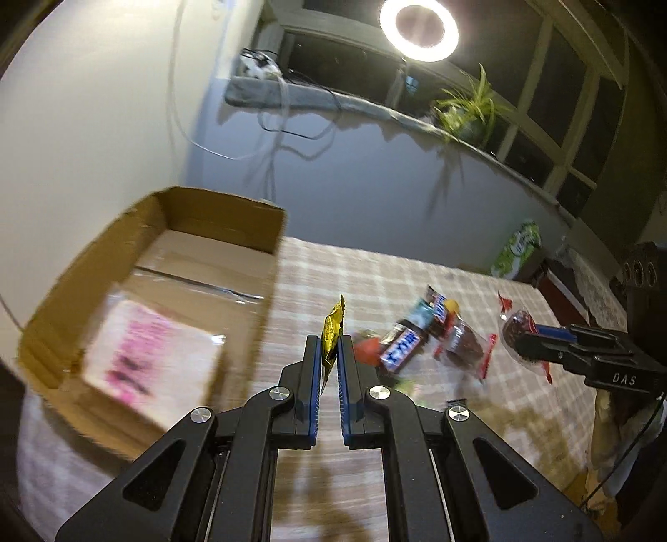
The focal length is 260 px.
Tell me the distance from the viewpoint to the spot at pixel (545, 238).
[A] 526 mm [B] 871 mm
B
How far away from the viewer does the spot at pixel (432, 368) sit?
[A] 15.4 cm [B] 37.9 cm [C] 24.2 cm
C
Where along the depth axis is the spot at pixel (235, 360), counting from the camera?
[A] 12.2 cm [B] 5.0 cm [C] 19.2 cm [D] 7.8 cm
C
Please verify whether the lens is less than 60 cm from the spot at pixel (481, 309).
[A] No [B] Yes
B
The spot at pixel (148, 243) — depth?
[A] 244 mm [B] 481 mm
A
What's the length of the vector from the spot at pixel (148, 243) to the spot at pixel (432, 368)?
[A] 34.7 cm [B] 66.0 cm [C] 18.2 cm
A
